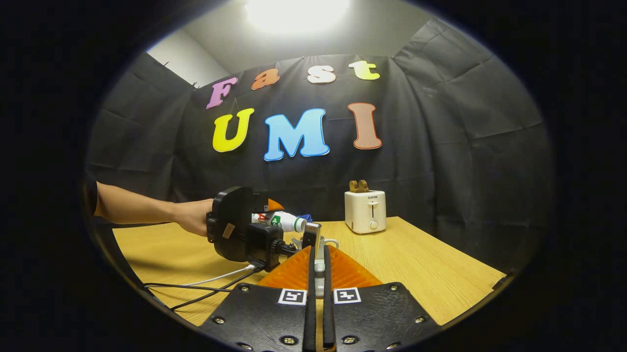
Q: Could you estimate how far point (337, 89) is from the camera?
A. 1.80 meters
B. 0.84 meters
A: B
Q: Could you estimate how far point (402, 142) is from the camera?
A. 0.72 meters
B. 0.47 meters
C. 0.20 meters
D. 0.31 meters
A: A
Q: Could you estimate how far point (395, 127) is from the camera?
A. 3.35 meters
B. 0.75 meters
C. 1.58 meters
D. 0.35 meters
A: B
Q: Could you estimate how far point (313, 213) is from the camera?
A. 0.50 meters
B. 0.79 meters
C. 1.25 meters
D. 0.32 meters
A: B
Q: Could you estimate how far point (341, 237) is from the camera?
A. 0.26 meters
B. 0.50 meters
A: B
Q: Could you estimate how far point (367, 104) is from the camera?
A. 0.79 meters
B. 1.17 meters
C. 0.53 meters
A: A
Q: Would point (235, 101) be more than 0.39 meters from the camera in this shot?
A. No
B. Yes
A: B
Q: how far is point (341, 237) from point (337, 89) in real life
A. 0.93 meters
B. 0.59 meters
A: A
